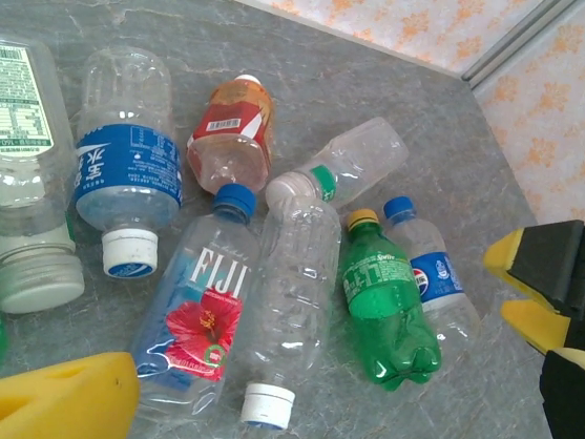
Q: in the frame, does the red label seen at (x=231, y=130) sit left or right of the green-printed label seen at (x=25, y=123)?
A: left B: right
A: B
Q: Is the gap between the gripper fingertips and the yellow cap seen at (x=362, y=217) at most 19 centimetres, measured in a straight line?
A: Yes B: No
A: B
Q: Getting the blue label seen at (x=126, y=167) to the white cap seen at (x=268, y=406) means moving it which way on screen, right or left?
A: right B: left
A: A
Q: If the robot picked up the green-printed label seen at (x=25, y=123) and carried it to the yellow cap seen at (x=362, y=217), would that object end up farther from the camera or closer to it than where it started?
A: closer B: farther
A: B
